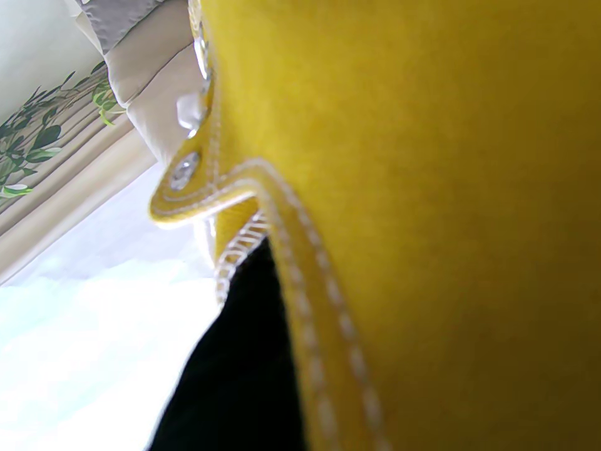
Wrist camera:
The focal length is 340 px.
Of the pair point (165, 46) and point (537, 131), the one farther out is point (165, 46).
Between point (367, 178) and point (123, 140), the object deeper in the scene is point (123, 140).
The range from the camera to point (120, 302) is 0.567m.
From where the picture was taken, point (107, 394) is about 0.591m away.
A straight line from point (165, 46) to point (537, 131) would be 0.644m long.
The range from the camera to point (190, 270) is 0.535m.
